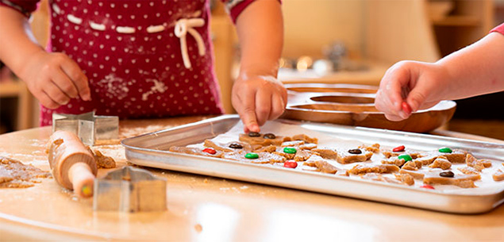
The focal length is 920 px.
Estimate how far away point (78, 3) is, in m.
1.334
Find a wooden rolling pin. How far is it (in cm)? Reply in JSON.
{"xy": [71, 163], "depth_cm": 90.5}
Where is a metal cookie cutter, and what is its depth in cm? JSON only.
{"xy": [129, 191], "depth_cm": 84.9}
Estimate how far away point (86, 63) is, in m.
1.355
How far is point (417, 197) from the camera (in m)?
0.863
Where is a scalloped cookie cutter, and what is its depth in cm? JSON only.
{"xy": [87, 126], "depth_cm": 112.1}
